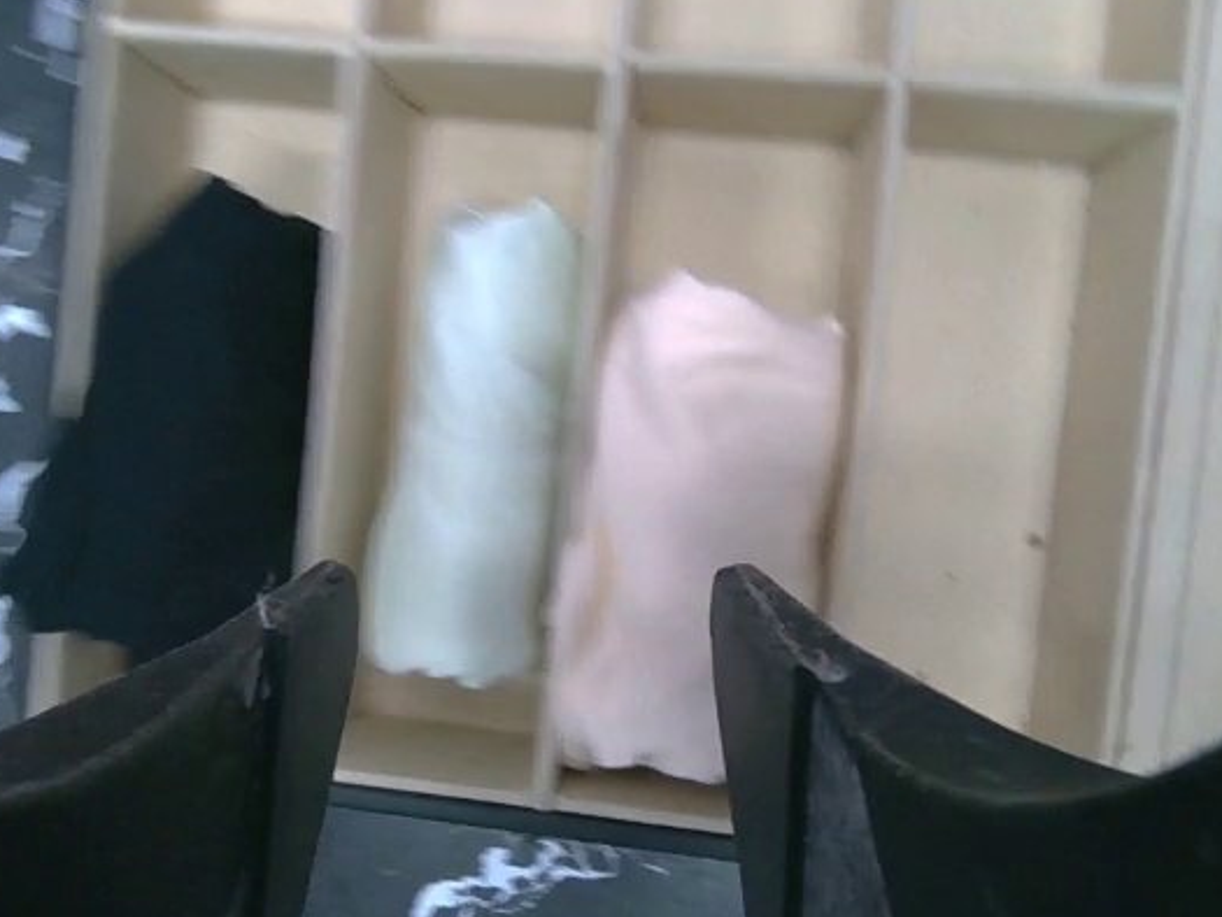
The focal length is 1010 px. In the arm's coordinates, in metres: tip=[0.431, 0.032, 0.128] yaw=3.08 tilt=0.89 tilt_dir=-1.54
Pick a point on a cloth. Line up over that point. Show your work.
Cloth: pixel (164, 494)
Spot straight below the gripper: (572, 550)
Error right in the picture ~ -0.086 m
Error up in the picture ~ 0.012 m
Picture right, in the arm's axes = (cos(yaw), sin(yaw)) = (cos(3.08), sin(3.08)) = (-0.998, 0.062)
Picture up, in the arm's axes = (-sin(yaw), cos(yaw)) = (-0.062, -0.998)
Move = error right * picture right + error up * picture up = -0.086 * (-0.998, 0.062) + 0.012 * (-0.062, -0.998) = (0.085, -0.017) m
Target = tip + move = (0.431, 0.032) + (0.085, -0.017) = (0.516, 0.015) m
Length of the move = sqrt(0.085**2 + (-0.017)**2) = 0.087 m
Already lined up (within 0.02 m)? 0.087 >= 0.02, so no
